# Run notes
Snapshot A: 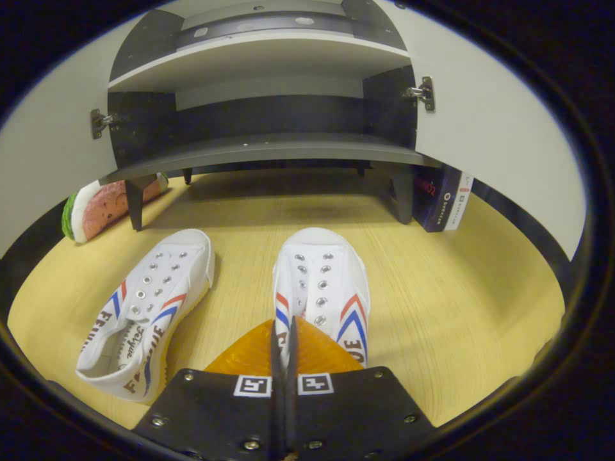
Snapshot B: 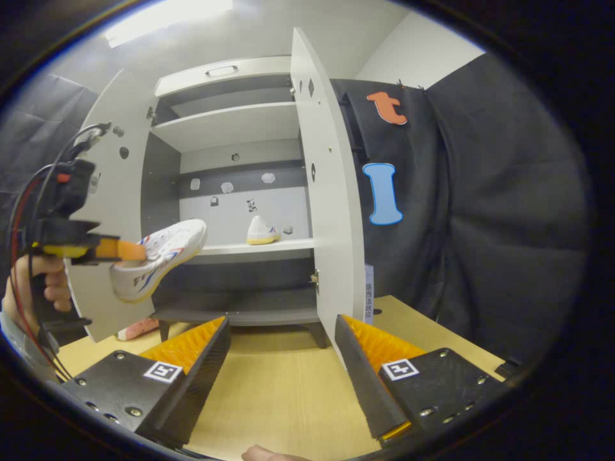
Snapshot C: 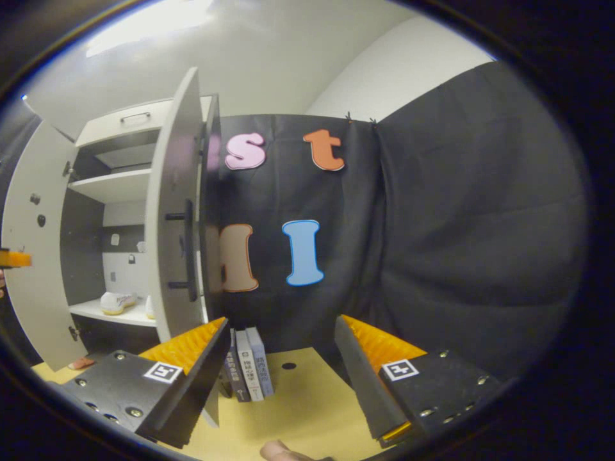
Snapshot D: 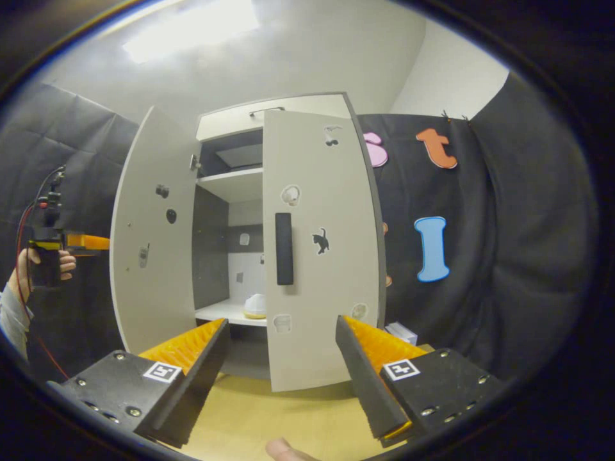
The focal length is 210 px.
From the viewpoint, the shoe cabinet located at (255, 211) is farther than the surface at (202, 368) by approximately 715 millimeters.
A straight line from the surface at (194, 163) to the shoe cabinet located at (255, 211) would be 339 millimeters long.
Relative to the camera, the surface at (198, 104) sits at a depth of 1504 millimeters.
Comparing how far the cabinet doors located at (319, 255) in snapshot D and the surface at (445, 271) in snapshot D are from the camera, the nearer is the cabinet doors located at (319, 255) in snapshot D.
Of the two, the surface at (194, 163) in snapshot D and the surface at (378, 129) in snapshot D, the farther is the surface at (378, 129) in snapshot D.
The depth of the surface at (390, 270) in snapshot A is 215 millimeters.
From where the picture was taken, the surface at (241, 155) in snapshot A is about 214 millimeters away.
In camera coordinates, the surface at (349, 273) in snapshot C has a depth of 906 millimeters.
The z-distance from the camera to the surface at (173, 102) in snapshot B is 495 millimeters.
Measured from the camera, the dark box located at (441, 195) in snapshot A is 252 millimeters away.
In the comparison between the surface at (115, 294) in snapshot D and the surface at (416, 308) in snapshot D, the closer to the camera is the surface at (115, 294) in snapshot D.
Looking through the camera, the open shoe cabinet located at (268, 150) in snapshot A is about 214 millimeters away.
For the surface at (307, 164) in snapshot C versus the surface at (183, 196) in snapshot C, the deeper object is the surface at (307, 164) in snapshot C.
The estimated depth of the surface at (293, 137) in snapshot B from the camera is 745 millimeters.
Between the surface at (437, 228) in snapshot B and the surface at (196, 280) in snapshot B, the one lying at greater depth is the surface at (437, 228) in snapshot B.
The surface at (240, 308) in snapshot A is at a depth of 168 millimeters.
